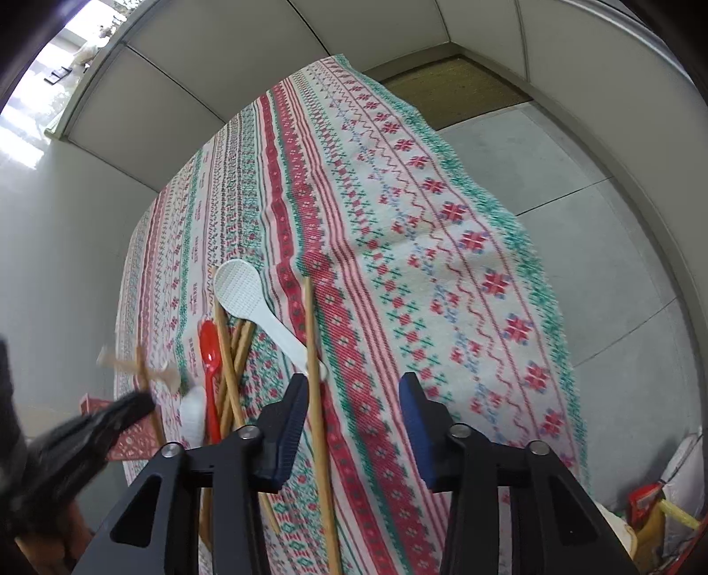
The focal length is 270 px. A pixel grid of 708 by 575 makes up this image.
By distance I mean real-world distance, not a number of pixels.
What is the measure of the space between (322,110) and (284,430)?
326mm

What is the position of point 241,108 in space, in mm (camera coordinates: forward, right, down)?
(650, -373, -662)

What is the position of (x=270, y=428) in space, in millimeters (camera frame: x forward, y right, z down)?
(81, -28, 38)

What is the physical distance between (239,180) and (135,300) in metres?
0.293

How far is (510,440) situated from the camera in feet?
0.388

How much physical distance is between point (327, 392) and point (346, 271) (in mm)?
82

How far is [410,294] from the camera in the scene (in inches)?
6.31

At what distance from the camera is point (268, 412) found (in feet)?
0.293

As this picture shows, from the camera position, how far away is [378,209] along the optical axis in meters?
0.184

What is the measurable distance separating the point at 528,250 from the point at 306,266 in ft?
0.484

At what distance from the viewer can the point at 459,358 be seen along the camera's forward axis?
0.463ft

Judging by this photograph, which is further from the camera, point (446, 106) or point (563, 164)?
point (446, 106)

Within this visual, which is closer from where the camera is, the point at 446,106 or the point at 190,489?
the point at 190,489

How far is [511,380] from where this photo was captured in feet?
0.412

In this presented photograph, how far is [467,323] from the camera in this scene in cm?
14.3

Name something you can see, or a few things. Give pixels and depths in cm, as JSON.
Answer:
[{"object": "red spoon", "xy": [209, 354], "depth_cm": 21.6}, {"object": "single chopstick", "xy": [313, 358], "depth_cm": 17.4}, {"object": "rice paddle", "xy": [248, 297], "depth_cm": 21.2}]

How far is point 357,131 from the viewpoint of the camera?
22.2cm

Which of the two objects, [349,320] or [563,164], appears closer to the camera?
[349,320]
